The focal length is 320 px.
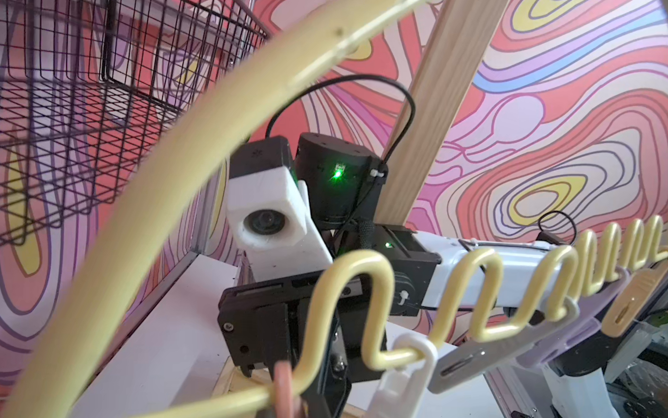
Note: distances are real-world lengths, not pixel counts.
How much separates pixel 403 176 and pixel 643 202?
2.282 feet

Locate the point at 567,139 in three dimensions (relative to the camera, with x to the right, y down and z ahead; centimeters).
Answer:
(45.0, -12.4, 71.2)

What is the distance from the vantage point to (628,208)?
2.484 feet

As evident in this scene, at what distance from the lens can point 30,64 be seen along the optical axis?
0.247 m

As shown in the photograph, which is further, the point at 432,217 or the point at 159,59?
the point at 432,217

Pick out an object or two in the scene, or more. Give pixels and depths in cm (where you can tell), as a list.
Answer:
- hanger (131,228)
- clip (284,399): 7.8 cm

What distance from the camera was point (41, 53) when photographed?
250mm

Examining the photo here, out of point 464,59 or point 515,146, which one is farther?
point 515,146

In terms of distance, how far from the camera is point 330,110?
695 mm

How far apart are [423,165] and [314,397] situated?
0.901 feet

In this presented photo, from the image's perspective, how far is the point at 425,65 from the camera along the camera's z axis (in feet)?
0.987

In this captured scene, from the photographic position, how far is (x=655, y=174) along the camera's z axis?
0.736 meters

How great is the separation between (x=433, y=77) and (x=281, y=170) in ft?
0.672

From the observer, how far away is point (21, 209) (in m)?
0.269

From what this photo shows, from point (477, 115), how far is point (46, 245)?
2.419 feet

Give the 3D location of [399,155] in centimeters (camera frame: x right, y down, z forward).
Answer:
(6.1, -4.7, 32.8)

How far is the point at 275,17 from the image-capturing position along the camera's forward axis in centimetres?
64.9
